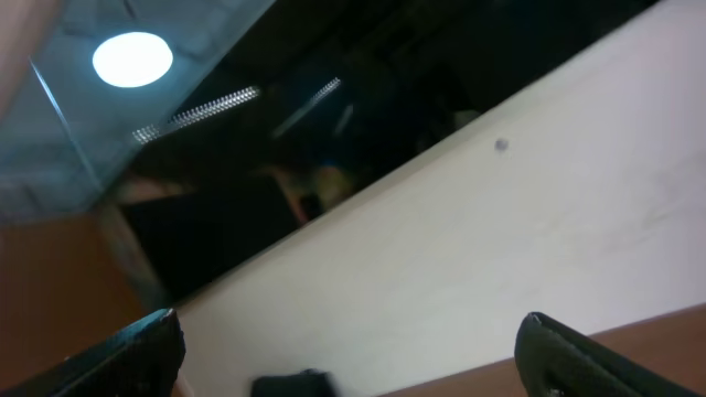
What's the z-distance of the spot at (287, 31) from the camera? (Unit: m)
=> 1.4 m
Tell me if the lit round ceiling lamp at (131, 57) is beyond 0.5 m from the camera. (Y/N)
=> Y
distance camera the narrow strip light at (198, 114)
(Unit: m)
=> 1.7 m
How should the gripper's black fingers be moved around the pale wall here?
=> Move them slowly and keep them clear of the wall so the tips don't scrape it.
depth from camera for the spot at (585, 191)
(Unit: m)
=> 0.5 m
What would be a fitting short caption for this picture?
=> Tilted, blurry indoor view past gripper fingers
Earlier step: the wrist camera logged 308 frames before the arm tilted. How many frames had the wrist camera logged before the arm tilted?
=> It had logged 308 frames.
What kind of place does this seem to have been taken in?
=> It looks like an indoor room with a pale wall, dark glass and ceiling lights.
